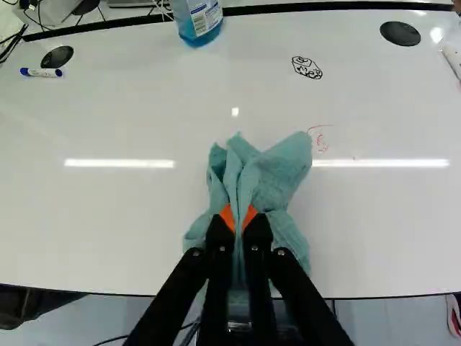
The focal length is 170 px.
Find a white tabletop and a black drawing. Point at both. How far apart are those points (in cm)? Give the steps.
White tabletop: at (130, 224), depth ≈ 26.1 cm
Black drawing: at (307, 68), depth ≈ 34.8 cm
Difference in the image plane ≈ 42.7 cm
Depth difference = 34.8 − 26.1 = 8.7 cm
Total distance = √(difference in the image plane² + depth difference²) = √(42.7² + 8.7²) = 43.6 cm
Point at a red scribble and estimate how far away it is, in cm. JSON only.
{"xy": [322, 144], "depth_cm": 28.9}
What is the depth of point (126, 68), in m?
0.38
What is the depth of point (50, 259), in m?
0.25
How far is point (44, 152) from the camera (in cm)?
31.8
